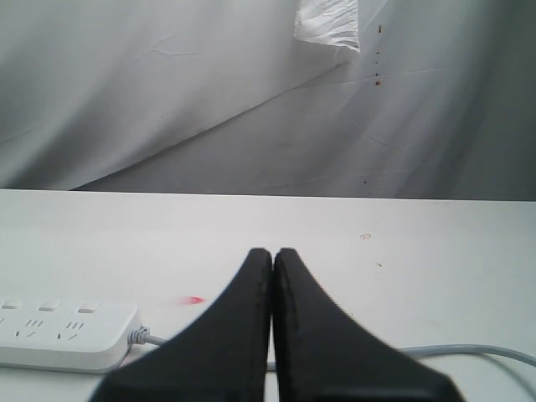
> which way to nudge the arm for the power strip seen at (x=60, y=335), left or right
Left.
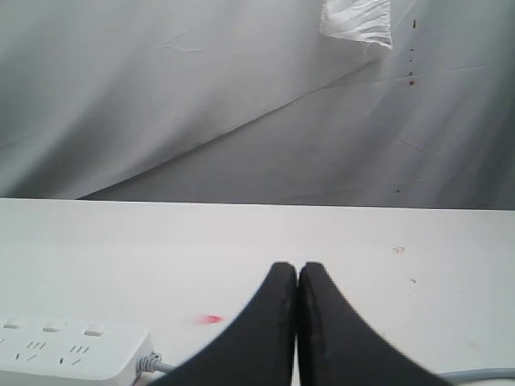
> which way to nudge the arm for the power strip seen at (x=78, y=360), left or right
Left.
